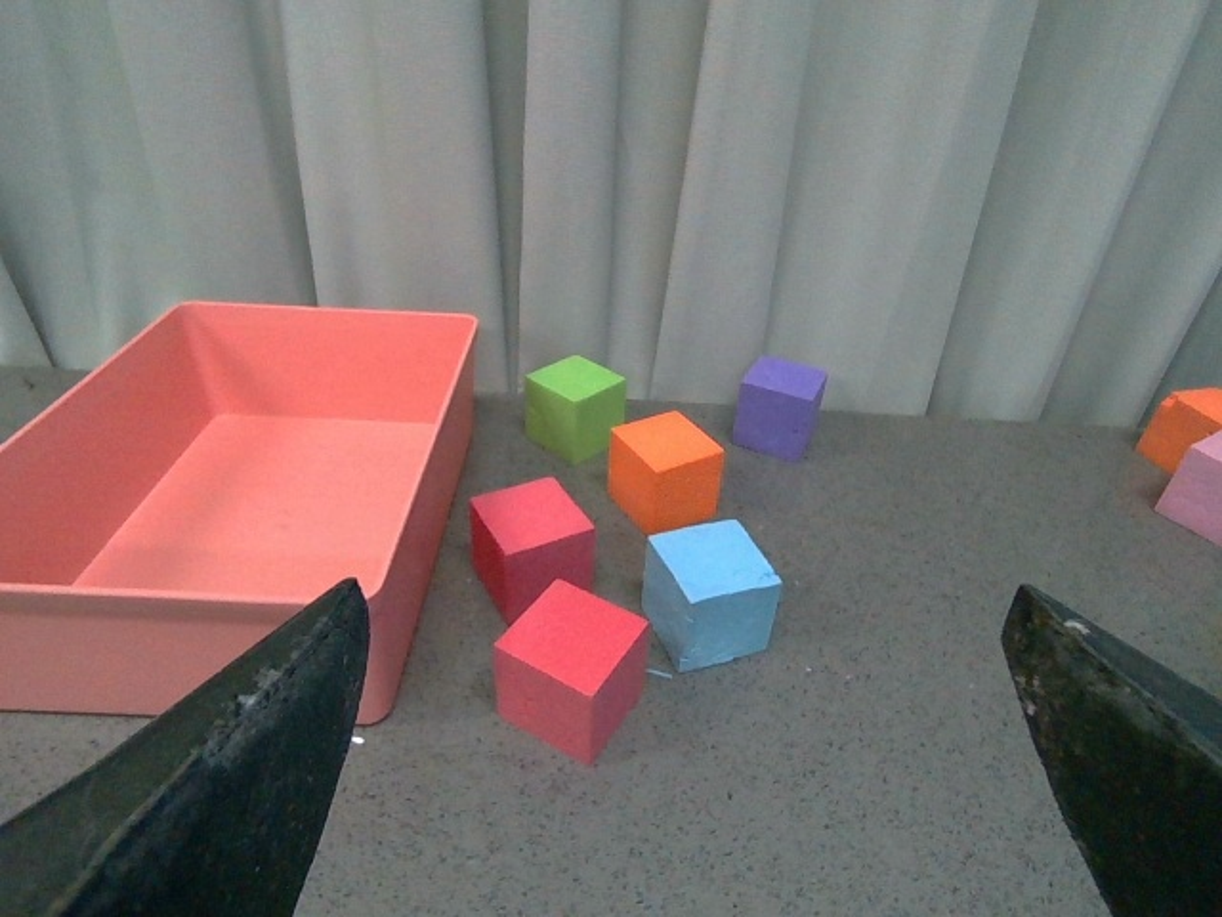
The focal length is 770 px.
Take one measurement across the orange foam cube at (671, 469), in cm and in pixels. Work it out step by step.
Actual size ≈ 9.0 cm
Opposite edges: (610, 485), (723, 457)
Apparent size = √((723 - 610)² + (485 - 457)²) = 116 px
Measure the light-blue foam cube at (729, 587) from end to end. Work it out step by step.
Actual size ≈ 8.7 cm
Opposite edges: (643, 610), (777, 576)
Apparent size = √((777 - 643)² + (610 - 576)²) = 138 px
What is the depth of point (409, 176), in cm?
61.9
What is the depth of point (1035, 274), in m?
0.659
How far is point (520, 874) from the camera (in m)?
0.348
